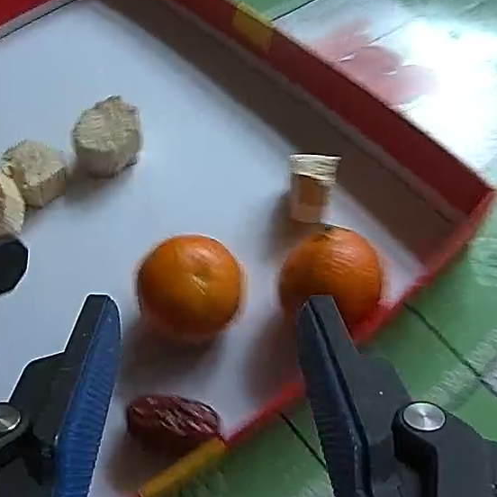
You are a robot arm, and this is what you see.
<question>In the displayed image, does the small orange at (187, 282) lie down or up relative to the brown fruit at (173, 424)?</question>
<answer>up</answer>
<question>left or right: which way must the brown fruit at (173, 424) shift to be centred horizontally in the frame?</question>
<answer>right</answer>
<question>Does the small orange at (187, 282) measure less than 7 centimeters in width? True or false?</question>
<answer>true</answer>
